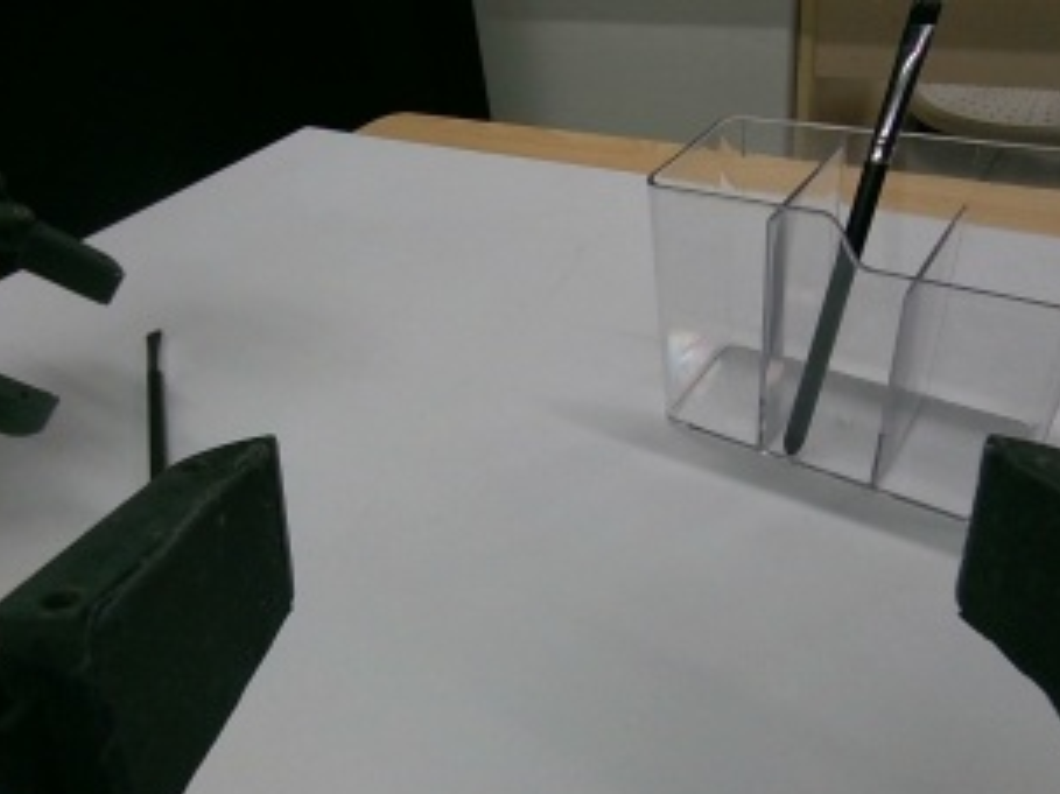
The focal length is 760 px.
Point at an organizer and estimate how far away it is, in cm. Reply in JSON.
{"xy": [981, 267], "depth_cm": 24.9}
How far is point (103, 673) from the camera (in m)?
0.059
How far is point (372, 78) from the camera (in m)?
1.571
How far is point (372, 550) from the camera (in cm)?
27.6
